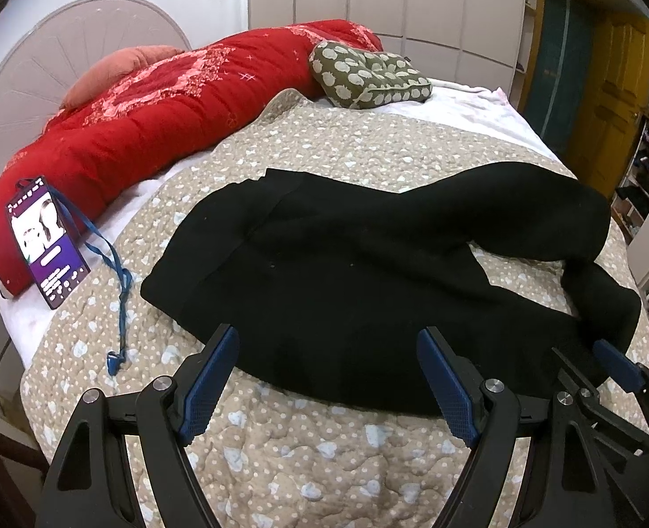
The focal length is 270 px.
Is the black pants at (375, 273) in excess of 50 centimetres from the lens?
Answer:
nope
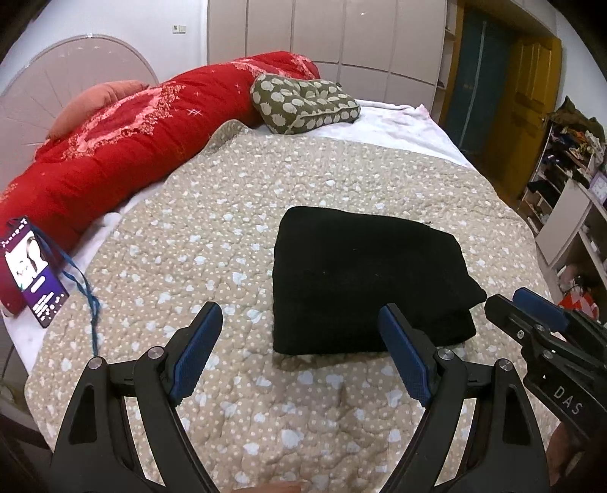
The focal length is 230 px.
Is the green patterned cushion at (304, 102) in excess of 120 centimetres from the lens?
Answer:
nope
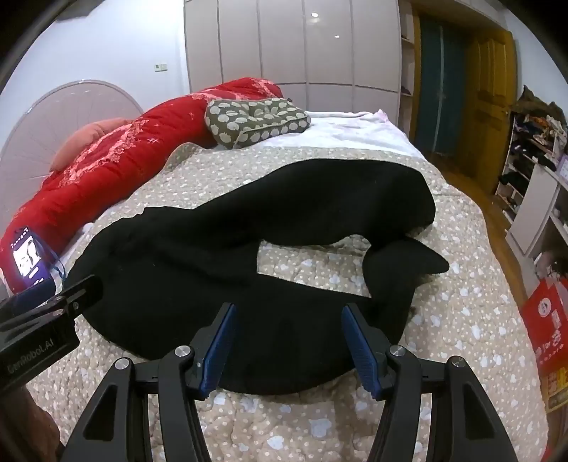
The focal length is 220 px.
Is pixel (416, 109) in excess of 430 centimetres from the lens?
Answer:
nope
